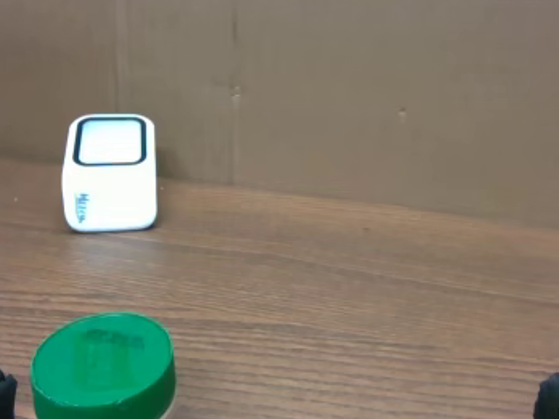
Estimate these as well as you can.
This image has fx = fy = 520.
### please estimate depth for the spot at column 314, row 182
Close to 63.9 centimeters.

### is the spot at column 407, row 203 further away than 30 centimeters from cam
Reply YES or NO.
YES.

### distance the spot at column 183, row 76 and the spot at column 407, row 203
Looks like 30.7 centimeters.

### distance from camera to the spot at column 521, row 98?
I'd say 55.2 centimeters.

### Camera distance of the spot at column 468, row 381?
36.6 centimeters from the camera.

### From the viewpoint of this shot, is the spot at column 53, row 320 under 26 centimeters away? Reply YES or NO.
NO.

